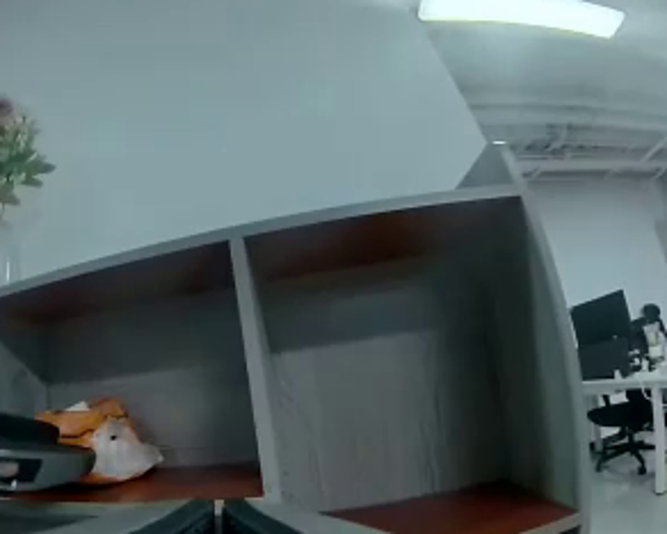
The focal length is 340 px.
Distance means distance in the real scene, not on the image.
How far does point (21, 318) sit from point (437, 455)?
20.41 inches

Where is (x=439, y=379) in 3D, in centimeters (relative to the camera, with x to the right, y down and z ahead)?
(12.2, 12.1, 38.1)

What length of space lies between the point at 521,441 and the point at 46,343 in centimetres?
58.2

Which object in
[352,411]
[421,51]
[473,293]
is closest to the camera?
[352,411]

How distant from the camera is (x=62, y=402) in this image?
1.057ft

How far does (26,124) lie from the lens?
35.6cm

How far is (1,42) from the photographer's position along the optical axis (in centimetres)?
53.8

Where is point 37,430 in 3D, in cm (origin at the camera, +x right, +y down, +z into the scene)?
(-25.1, 13.7, 20.2)

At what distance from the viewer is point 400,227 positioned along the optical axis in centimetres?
32.6

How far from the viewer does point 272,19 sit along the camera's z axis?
564 millimetres

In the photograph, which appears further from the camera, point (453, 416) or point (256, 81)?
point (256, 81)

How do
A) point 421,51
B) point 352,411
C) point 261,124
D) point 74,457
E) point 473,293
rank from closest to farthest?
point 74,457 < point 352,411 < point 473,293 < point 261,124 < point 421,51

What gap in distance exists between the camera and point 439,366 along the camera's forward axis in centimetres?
38.5

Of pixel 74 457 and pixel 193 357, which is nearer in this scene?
pixel 74 457

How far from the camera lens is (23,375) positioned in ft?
0.949

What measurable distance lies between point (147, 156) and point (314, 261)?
0.986 feet

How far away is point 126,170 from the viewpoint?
0.438 meters

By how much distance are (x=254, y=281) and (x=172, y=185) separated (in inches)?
9.14

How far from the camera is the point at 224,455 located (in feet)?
1.088

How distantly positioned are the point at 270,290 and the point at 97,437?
24.2 cm

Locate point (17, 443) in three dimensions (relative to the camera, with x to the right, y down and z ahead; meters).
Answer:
(-0.215, 0.120, 0.151)

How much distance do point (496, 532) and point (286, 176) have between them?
1.445 ft
